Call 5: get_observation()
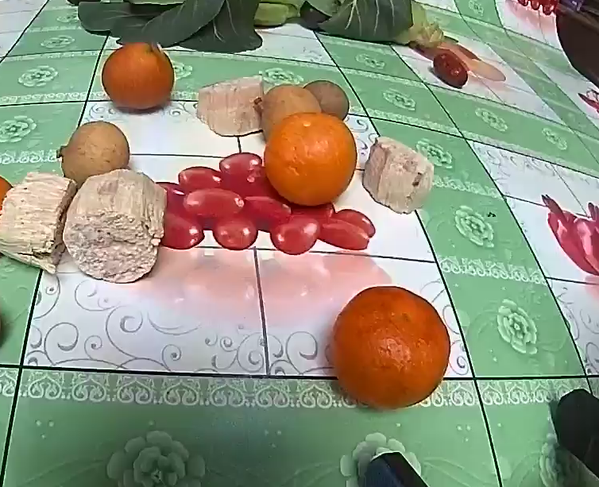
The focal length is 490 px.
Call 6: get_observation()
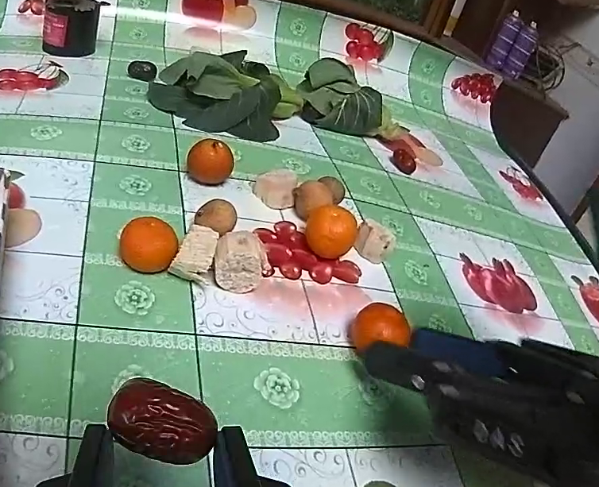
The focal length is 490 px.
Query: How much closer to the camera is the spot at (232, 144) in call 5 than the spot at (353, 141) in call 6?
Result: 28.4 centimetres
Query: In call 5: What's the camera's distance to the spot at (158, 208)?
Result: 13.6 centimetres
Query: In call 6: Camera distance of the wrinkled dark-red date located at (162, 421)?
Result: 10.8 centimetres
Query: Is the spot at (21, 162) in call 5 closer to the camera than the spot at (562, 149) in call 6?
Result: yep
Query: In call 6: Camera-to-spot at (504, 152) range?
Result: 69.1 centimetres
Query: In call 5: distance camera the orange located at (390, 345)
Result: 11.7 centimetres
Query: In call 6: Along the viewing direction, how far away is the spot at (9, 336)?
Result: 19.3 centimetres
